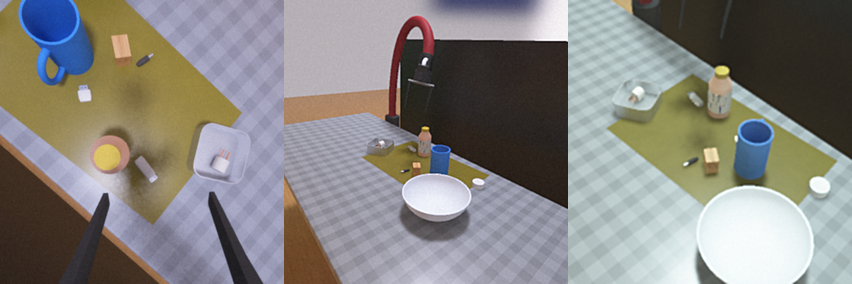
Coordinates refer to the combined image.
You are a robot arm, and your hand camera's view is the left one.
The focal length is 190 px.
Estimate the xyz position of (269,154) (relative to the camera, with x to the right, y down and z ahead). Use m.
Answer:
(0.262, 0.025, 0.362)

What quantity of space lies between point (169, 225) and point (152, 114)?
0.211 meters

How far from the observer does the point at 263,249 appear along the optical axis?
36.3 centimetres

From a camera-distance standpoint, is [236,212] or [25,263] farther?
[25,263]

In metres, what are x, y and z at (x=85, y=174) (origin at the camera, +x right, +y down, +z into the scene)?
(-0.098, 0.057, 0.332)

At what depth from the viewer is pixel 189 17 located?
1.131 ft

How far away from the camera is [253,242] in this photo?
1.182 ft

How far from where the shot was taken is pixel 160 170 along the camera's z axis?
1.124 ft

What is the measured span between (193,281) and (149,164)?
24.3 centimetres

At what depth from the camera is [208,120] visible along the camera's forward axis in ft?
1.146

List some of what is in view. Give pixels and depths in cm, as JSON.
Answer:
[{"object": "bottle", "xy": [109, 154], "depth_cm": 21.8}, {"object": "plug", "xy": [145, 168], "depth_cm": 33.0}, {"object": "mug", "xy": [56, 28], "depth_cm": 29.3}, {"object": "block", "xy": [121, 50], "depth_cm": 29.8}, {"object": "tray", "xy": [214, 148], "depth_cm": 34.8}]

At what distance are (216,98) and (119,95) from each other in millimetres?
186

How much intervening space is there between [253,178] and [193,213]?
141 mm

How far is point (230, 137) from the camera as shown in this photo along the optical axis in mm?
351

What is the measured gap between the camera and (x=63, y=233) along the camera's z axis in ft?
2.340

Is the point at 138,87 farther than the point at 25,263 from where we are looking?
No

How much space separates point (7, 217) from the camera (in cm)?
58.3
